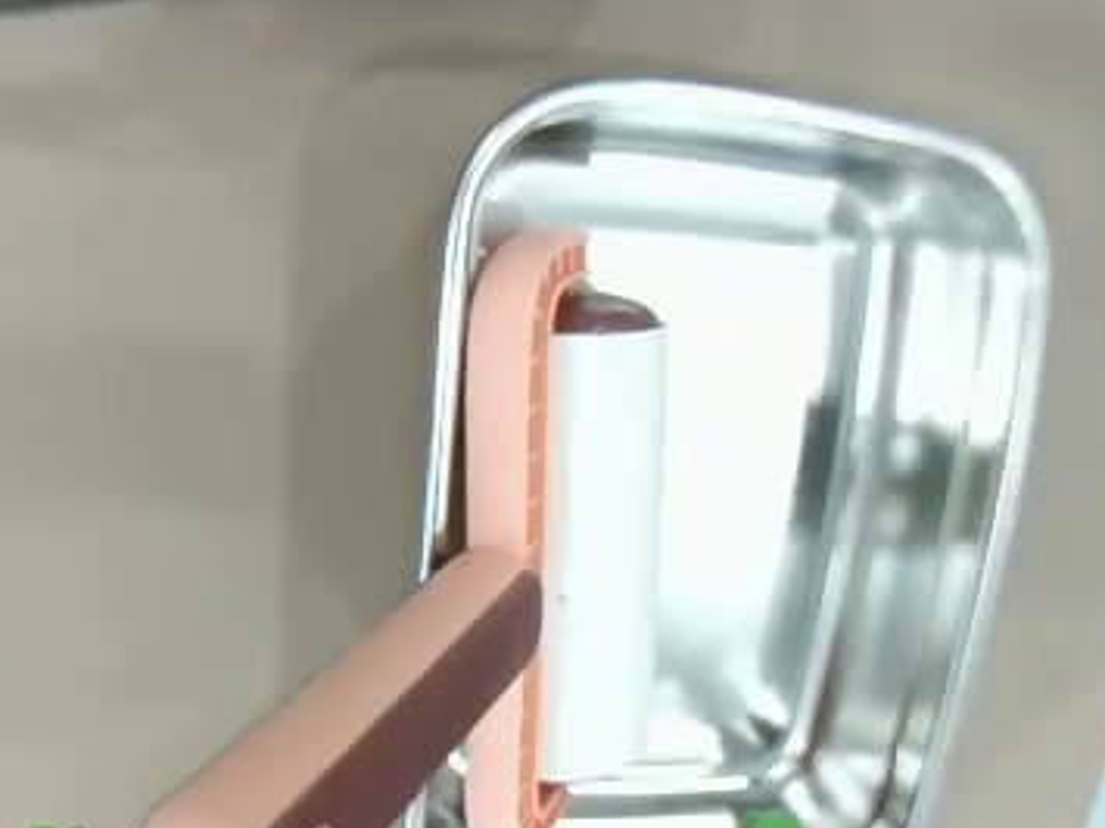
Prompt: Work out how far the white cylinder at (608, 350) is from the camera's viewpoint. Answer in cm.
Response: 21.1 cm

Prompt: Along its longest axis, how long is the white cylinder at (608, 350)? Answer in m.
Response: 0.102 m

